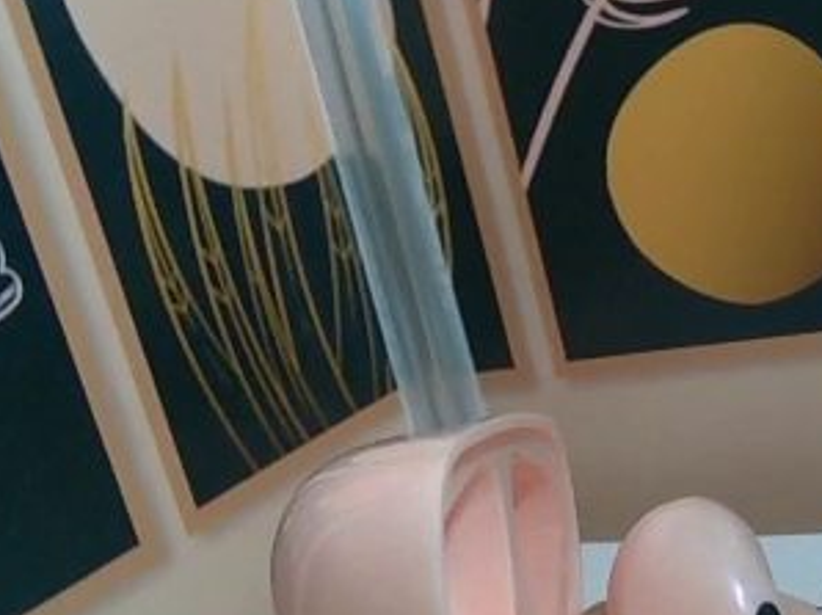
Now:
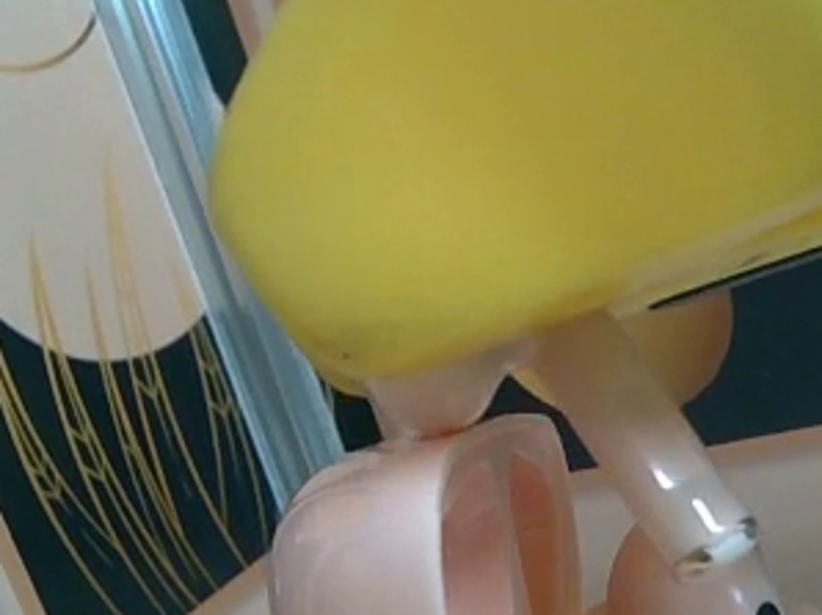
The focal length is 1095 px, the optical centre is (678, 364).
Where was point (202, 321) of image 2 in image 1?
[330, 163]
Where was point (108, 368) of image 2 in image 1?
[239, 194]
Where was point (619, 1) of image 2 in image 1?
out of view
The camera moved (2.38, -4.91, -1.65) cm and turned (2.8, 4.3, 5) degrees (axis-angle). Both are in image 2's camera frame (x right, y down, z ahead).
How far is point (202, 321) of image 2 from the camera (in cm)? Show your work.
In image 1: (330, 163)
Lens distortion: small
Without the rotation = (330, 163) rotated by (-2.8, -4.3, -5) degrees = (226, 248)
Shift in y = 248 - 321 = -73 px
Pixels from centre = 248 - 364 = -116 px
Depth = (focal length * move down - pixels from centre * move ahead) / shift = (1095 * (-4.91) - (-116) * (-1.65)) / (-73) = (-5376.45 - 191.4) / (-73) = -5567.85 / (-73) = 76.3 cm
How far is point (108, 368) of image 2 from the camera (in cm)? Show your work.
In image 1: (239, 194)
Lens distortion: small
Without the rotation = (239, 194) rotated by (-2.8, -4.3, -5) degrees = (132, 287)
Shift in y = 287 - 368 = -81 px
Pixels from centre = 287 - 364 = -77 px
Depth = (focal length * move down - pixels from centre * move ahead) / shift = (1095 * (-4.91) - (-77) * (-1.65)) / (-81) = (-5376.45 - 127.05) / (-81) = -5503.5 / (-81) = 67.9 cm
